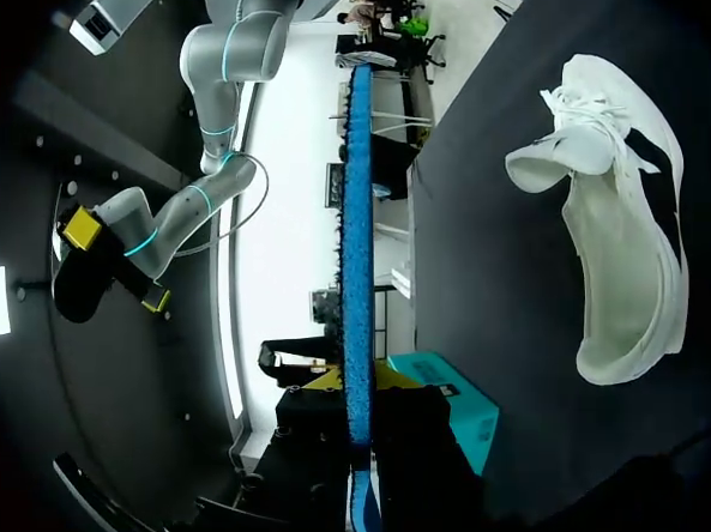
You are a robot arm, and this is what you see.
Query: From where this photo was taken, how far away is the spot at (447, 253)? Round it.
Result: 0.6m
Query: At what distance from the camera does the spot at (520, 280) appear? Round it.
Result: 0.3m
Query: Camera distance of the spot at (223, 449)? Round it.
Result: 2.7m
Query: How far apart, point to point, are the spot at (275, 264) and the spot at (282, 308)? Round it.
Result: 0.6m
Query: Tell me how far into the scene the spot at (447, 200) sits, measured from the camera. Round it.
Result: 0.6m
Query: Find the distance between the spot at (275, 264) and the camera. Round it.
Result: 3.1m
